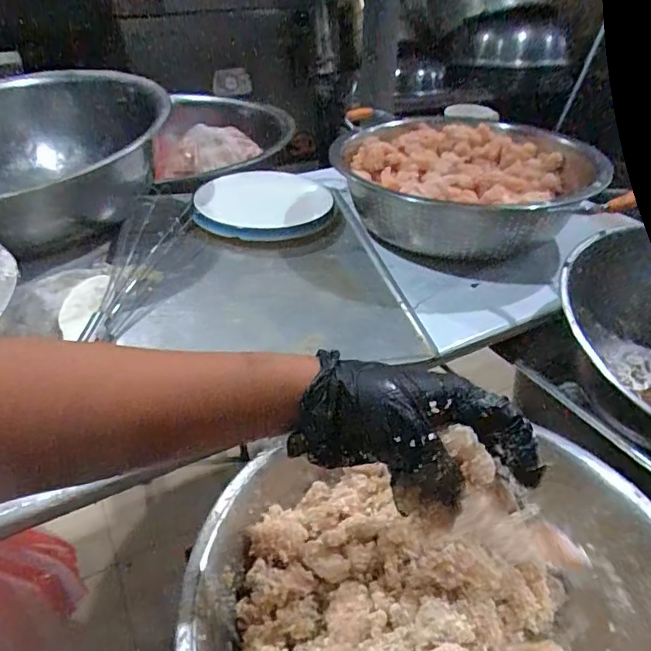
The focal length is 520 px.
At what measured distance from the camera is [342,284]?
621mm

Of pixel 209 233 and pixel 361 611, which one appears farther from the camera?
pixel 209 233

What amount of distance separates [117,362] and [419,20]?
85.76 inches

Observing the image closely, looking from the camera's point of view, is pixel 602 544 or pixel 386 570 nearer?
pixel 386 570

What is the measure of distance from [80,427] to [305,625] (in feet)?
0.743

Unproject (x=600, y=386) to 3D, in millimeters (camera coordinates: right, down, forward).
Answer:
(284, 63, 539)

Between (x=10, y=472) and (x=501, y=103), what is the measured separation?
2.673 meters

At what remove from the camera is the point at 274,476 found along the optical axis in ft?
1.465

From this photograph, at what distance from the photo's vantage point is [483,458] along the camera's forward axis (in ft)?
0.955

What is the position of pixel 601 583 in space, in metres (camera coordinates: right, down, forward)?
(0.223, 0.208, 0.421)

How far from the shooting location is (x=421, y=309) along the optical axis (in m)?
0.593

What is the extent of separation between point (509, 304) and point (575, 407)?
13.4 centimetres

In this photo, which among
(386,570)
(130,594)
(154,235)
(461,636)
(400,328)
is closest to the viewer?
(461,636)

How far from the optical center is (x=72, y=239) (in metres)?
0.665

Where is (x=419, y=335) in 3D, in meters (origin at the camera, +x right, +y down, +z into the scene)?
(0.099, 0.010, 0.548)

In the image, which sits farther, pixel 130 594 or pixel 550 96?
pixel 550 96

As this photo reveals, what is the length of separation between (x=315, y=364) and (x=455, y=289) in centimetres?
37.9

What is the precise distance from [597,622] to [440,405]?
269 millimetres

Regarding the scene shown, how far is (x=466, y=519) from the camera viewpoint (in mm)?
297

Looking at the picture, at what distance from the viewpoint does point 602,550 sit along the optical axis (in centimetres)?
42.4

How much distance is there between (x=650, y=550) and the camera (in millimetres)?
389

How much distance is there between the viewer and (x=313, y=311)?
0.606 m

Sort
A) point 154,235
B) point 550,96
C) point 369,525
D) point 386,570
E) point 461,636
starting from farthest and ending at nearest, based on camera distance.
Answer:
point 550,96 > point 154,235 > point 369,525 > point 386,570 > point 461,636
